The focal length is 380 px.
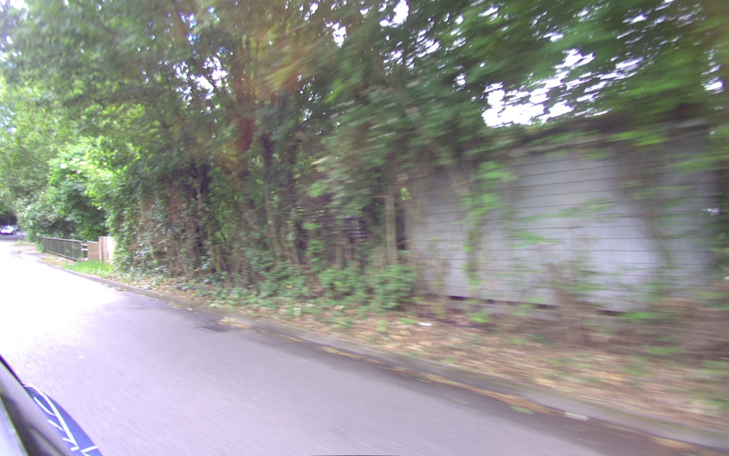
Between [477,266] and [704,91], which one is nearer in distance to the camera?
[704,91]

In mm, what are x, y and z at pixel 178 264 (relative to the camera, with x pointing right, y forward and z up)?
(-4826, 10138, -972)

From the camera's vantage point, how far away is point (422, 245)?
496 cm

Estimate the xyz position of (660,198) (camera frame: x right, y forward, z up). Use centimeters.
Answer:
(303, 381, 27)

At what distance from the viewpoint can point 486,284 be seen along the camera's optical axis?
16.8ft

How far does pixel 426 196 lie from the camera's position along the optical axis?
4711 millimetres

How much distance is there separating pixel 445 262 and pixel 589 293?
1584mm

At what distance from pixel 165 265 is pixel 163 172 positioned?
2801mm

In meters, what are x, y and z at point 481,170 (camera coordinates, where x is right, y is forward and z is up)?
(1.46, 4.53, 0.66)

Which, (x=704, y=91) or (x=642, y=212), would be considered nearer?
(x=704, y=91)

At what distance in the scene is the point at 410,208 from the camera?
5.79 m

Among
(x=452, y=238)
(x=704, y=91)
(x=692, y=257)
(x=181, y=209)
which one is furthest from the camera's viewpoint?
(x=181, y=209)

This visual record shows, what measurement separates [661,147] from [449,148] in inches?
84.2

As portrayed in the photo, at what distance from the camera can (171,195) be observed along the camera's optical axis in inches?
386

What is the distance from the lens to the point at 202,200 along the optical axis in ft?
28.3

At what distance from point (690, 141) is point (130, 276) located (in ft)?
42.7

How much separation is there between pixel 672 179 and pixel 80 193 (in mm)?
18955

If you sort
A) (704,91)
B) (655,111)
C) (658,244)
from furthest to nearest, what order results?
(658,244)
(655,111)
(704,91)

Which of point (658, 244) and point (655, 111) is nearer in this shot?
point (655, 111)

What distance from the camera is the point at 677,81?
275cm

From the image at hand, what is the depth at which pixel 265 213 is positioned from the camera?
25.3ft

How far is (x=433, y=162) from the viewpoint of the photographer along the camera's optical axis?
15.1 feet

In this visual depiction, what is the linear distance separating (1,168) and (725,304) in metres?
39.6
